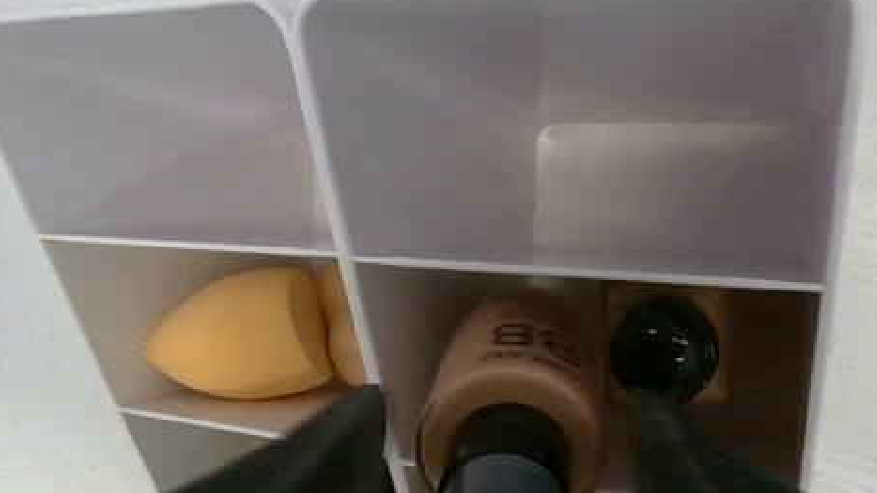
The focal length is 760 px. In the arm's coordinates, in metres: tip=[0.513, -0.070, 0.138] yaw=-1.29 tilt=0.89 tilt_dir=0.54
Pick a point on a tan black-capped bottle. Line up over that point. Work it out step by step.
Tan black-capped bottle: at (507, 430)
Spot straight below the gripper: (506, 404)
Gap right in the picture: about 0.006 m
Gap up in the picture: about -0.002 m
Picture right, in the arm's axes = (cos(yaw), sin(yaw)) = (cos(-1.29), sin(-1.29)) = (0.277, -0.961)
Picture up, in the arm's axes = (-sin(yaw), cos(yaw)) = (0.961, 0.277)
Move = gap right * picture right + gap up * picture up = 0.006 * (0.277, -0.961) + (-0.002) * (0.961, 0.277) = (0.000, -0.006) m
New position = tip + move = (0.513, -0.070) + (0.000, -0.006) = (0.513, -0.076) m
Distance to move = sqrt(0.000^2 + (-0.006)^2) = 0.006 m
Lined up before moving (within 0.02 m)? 0.006 < 0.02, so yes
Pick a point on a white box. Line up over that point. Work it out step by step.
White box: at (568, 60)
Spot straight below the gripper: (506, 404)
Gap right in the picture: about 0.004 m
Gap up in the picture: about 0.075 m
Picture right, in the arm's axes = (cos(yaw), sin(yaw)) = (cos(-1.29), sin(-1.29)) = (0.277, -0.961)
Picture up, in the arm's axes = (-sin(yaw), cos(yaw)) = (0.961, 0.277)
Move = gap right * picture right + gap up * picture up = 0.004 * (0.277, -0.961) + 0.075 * (0.961, 0.277) = (0.073, 0.017) m
New position = tip + move = (0.513, -0.070) + (0.073, 0.017) = (0.586, -0.053) m
Distance to move = sqrt(0.073^2 + 0.017^2) = 0.075 m
Lined up before moving (within 0.02 m)? 0.075 >= 0.02, so no
